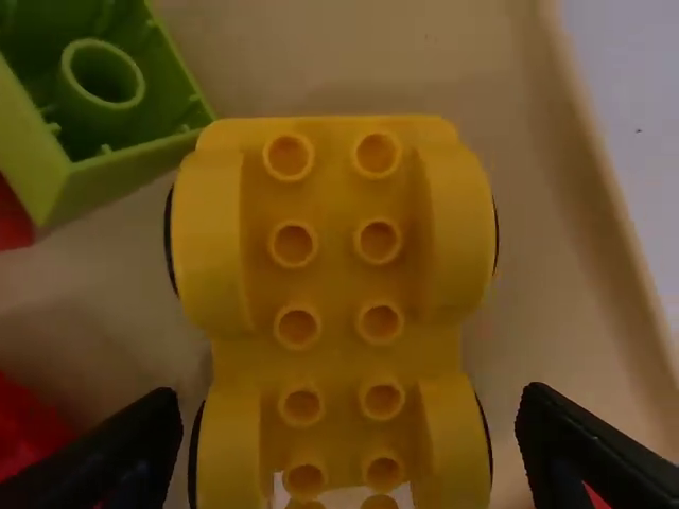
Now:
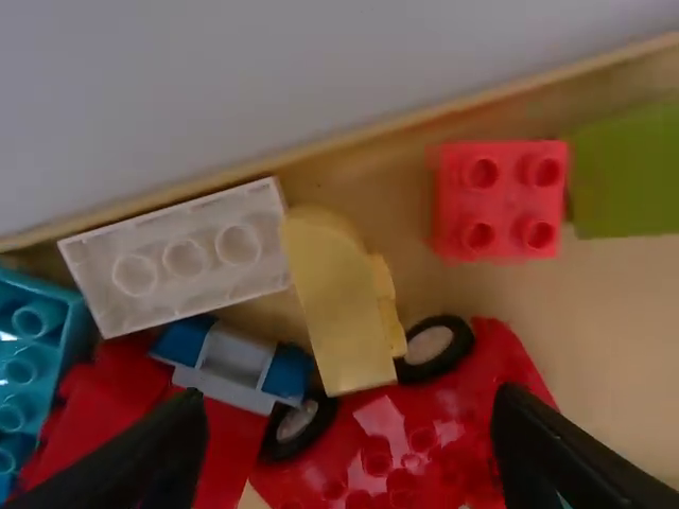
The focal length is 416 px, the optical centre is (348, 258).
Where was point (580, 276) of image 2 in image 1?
[122, 270]
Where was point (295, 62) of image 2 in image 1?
out of view
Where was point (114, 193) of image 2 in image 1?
out of view
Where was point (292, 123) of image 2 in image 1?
out of view
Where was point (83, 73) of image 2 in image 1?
out of view
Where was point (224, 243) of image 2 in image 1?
out of view
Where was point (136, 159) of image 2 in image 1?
out of view
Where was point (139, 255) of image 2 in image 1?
out of view
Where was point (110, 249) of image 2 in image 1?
out of view
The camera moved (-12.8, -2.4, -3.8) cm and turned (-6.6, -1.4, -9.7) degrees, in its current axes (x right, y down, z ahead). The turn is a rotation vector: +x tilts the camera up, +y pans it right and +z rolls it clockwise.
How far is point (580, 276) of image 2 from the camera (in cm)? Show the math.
Same point in image 1: (122, 270)
Lens distortion: small
Without the rotation = (122, 270) rotated by (6.6, 1.4, 9.7) degrees = (138, 185)
Disparity in x = 138 - 580 = -442 px
Pixels from centre = 138 - 348 = -210 px
Depth = (focal length * move right - pixels from centre * move ahead) / disparity = (416 * (-12.8) - (-210) * (-3.8)) / (-442) = (-5324.8 - 798) / (-442) = -6122.8 / (-442) = 13.9 cm
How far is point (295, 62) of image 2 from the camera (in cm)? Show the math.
Same point in image 1: out of view, so can't triangulate
Depth by eye ≈ 12.0 cm
